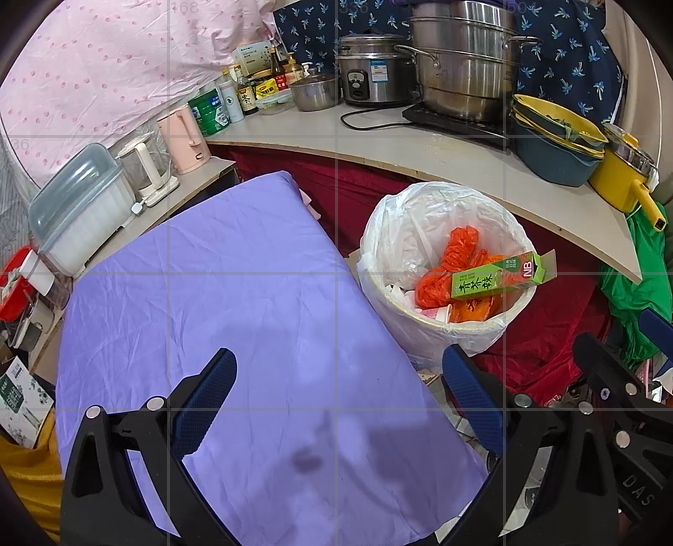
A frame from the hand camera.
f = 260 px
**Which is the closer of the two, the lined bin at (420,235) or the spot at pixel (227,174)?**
lined bin at (420,235)

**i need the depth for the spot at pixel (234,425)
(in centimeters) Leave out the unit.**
23.5

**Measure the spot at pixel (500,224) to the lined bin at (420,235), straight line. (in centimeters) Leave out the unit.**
14.3

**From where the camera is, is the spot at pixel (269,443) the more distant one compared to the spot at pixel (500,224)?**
No.

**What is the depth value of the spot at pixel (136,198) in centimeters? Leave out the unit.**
65.8

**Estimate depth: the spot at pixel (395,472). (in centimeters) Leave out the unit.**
19.2

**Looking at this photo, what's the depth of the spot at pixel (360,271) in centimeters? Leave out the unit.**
33.6

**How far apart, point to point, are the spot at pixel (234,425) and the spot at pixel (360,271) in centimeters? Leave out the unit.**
24.6

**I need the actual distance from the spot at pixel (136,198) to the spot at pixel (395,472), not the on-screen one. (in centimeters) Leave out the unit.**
98.0

